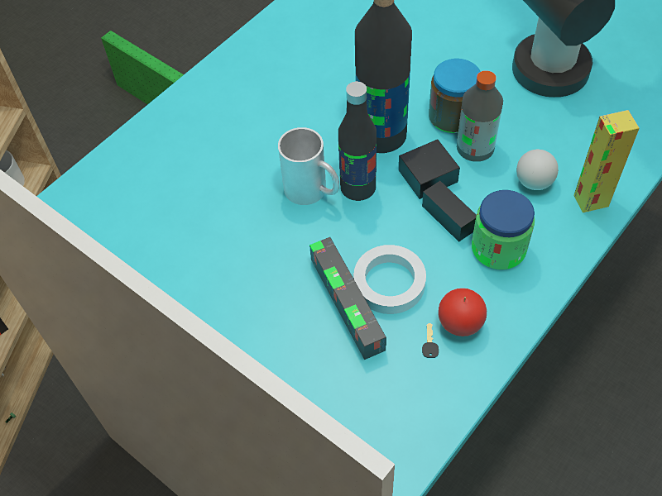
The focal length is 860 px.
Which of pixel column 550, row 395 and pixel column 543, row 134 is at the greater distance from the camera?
pixel column 550, row 395
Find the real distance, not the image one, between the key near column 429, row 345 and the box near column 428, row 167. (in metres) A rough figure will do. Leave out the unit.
0.3
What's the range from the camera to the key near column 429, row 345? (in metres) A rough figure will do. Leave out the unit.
1.3
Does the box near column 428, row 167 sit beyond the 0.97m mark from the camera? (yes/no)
Yes.
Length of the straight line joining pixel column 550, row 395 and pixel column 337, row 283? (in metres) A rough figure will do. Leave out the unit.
1.1
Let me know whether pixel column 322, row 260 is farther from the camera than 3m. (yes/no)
No.
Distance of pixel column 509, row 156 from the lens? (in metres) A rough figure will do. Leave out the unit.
1.5
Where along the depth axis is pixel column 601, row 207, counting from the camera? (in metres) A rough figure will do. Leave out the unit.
1.4
